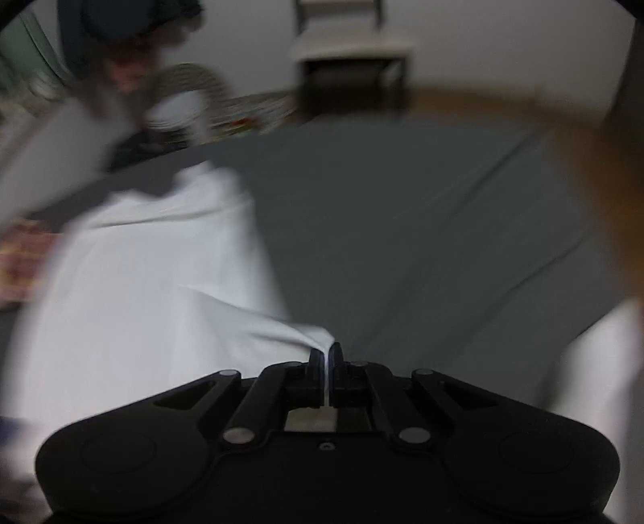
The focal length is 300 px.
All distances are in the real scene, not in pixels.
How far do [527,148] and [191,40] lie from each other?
4.818 ft

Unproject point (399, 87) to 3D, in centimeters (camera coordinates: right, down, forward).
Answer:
(25.0, -65.8, 86.2)

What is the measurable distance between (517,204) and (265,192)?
288 millimetres

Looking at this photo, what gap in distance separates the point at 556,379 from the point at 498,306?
86 millimetres

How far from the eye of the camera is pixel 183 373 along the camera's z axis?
21.4 cm

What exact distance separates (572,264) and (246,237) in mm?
347

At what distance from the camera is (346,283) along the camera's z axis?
0.835 ft

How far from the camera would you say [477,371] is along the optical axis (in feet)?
0.676

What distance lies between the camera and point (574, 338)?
20.4cm

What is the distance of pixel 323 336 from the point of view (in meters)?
0.229

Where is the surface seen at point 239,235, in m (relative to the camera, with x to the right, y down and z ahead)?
(-0.087, -0.044, 0.290)

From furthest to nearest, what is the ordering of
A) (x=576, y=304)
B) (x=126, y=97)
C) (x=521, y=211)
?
(x=126, y=97) → (x=521, y=211) → (x=576, y=304)

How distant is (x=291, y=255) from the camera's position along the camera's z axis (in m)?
0.274

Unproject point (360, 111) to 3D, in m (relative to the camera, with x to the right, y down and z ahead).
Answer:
(0.160, -0.786, 1.250)

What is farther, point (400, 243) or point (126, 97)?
point (126, 97)

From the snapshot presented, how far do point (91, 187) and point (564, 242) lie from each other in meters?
0.712

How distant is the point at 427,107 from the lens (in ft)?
4.119

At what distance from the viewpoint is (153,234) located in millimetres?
304

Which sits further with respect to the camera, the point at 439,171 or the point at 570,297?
the point at 439,171

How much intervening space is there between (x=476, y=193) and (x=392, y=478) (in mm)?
323

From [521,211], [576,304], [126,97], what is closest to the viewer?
[576,304]

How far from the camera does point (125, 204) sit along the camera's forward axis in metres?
0.335

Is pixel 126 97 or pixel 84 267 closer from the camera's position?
pixel 84 267
